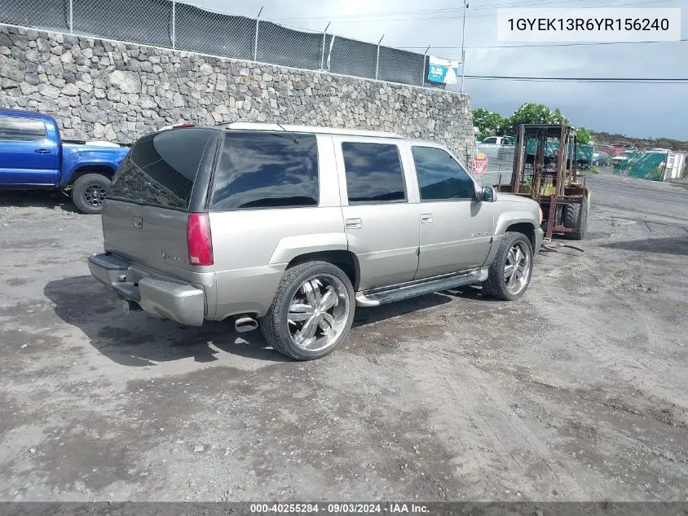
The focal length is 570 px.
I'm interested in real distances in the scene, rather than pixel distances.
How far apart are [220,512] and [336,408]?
1281 mm

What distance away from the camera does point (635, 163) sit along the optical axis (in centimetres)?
3995

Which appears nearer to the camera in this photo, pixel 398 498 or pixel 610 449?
pixel 398 498

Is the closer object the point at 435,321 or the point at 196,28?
the point at 435,321

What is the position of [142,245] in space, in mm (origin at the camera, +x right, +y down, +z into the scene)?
(-1610, -97, 4581)

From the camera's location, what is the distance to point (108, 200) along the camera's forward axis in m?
5.09

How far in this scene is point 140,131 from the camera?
14.7 meters

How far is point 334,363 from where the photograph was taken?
15.8 ft

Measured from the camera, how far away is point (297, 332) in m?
4.77

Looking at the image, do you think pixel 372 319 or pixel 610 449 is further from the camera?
pixel 372 319

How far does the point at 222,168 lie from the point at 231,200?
0.25m

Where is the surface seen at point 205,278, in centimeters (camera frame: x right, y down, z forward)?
(-98, 14, 404)

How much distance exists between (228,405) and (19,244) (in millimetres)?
6499

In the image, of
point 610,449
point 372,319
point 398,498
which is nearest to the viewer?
point 398,498

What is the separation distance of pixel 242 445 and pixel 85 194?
32.4 feet

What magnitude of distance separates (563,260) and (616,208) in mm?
10620

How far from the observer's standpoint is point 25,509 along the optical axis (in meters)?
2.81

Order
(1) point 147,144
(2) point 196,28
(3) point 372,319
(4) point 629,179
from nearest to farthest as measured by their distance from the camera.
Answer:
(1) point 147,144 → (3) point 372,319 → (2) point 196,28 → (4) point 629,179

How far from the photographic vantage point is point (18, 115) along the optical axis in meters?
10.9

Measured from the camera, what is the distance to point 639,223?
14.9 metres

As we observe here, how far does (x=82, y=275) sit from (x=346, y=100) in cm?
1363

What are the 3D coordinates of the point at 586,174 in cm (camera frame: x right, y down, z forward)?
(1595, -552, 3779)

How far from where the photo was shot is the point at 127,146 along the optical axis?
44.8 feet
